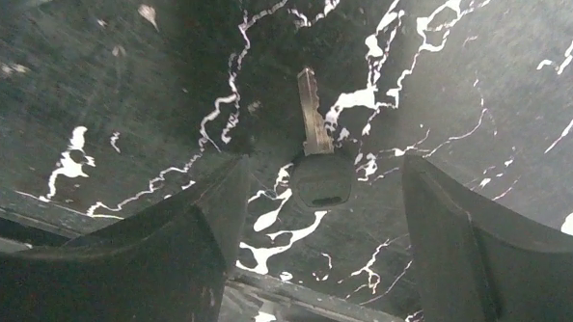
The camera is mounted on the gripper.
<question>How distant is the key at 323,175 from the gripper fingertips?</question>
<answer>22 millimetres in a straight line.</answer>
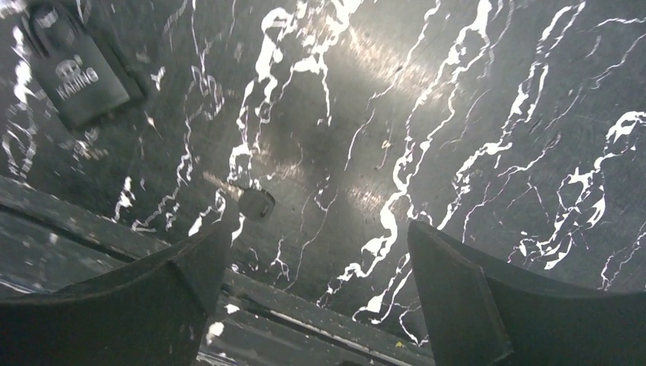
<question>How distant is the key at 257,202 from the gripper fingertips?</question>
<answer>140 millimetres in a straight line.</answer>
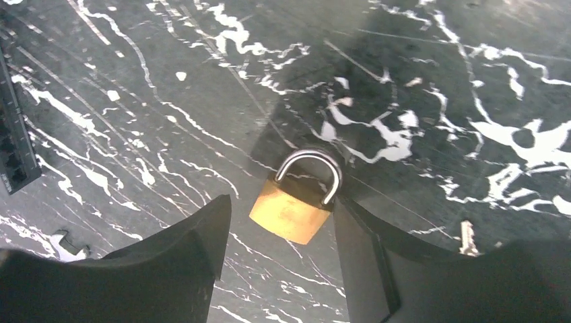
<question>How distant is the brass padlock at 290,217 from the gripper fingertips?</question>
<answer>14 millimetres in a straight line.</answer>
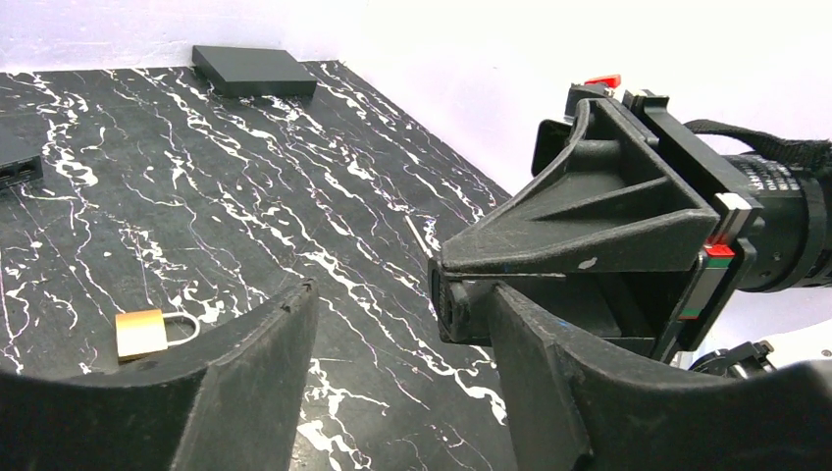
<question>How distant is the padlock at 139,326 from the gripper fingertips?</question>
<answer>262 millimetres in a straight line.</answer>
